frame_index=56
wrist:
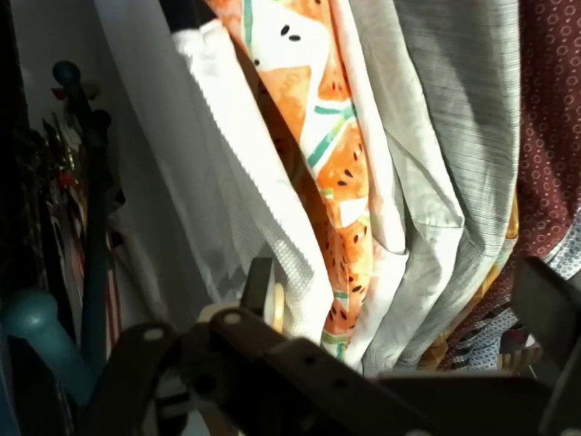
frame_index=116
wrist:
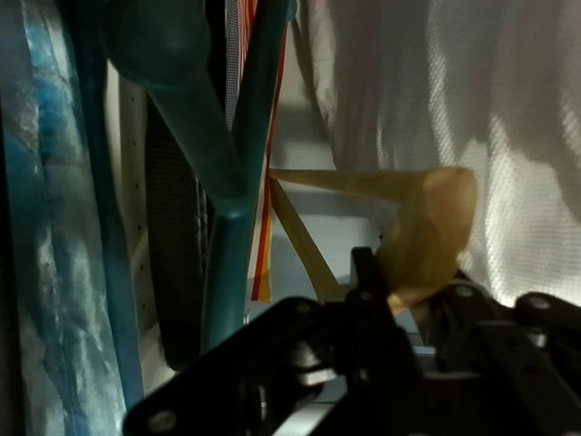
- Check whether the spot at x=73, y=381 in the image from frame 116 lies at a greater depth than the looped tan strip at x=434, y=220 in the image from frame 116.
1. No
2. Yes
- 2. Yes
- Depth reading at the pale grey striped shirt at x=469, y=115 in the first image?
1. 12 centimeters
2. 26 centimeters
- 2. 26 centimeters
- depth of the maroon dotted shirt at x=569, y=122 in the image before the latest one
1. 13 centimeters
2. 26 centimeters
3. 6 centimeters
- 2. 26 centimeters
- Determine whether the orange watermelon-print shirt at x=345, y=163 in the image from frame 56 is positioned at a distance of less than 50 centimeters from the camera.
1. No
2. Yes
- 2. Yes
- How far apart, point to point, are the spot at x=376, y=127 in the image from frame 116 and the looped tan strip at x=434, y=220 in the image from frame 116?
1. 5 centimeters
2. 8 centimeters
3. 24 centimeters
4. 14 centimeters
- 3. 24 centimeters
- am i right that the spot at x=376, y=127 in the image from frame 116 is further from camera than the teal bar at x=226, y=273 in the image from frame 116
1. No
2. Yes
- 2. Yes
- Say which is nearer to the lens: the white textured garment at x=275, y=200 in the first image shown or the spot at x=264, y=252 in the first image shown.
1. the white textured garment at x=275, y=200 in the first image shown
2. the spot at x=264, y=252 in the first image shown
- 1. the white textured garment at x=275, y=200 in the first image shown
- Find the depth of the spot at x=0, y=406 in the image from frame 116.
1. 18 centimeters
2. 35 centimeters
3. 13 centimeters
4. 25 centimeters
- 3. 13 centimeters
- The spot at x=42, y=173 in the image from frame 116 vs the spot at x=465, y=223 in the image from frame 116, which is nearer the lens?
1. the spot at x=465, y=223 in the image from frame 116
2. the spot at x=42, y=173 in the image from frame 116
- 1. the spot at x=465, y=223 in the image from frame 116
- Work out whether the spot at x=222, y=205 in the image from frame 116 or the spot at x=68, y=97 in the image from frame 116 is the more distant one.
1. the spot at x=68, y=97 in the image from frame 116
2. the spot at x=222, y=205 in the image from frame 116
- 2. the spot at x=222, y=205 in the image from frame 116
